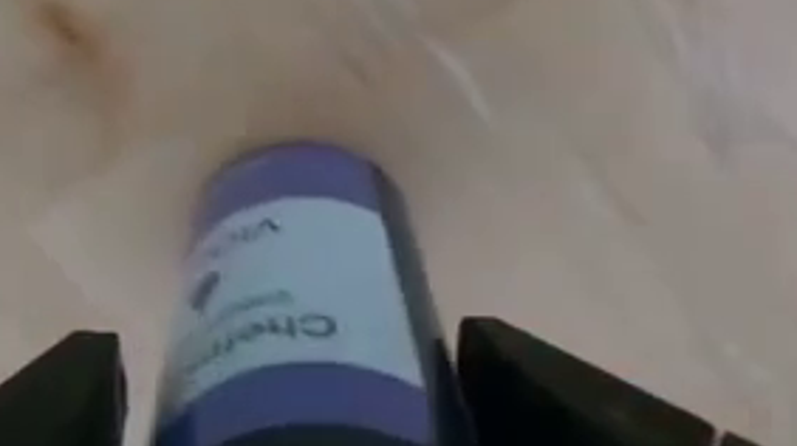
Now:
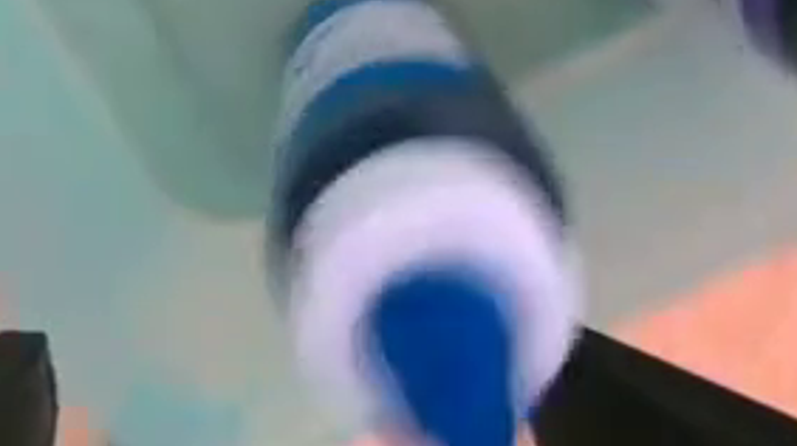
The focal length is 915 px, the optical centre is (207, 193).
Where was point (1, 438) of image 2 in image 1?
on the gripper
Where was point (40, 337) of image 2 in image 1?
on the gripper
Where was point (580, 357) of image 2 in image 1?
on the gripper
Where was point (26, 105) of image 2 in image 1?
out of view
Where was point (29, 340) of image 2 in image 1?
on the gripper
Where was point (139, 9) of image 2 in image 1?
out of view
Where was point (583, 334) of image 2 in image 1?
on the gripper
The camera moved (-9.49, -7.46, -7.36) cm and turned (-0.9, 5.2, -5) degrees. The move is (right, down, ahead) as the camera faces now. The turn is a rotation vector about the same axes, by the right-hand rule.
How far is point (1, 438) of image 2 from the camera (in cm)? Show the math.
Match in image 1: it moves with the camera, so can't triangulate
Estimated depth ≈ 8.2 cm
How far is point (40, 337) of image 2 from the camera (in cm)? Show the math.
Match in image 1: it moves with the camera, so can't triangulate
Estimated depth ≈ 9.7 cm
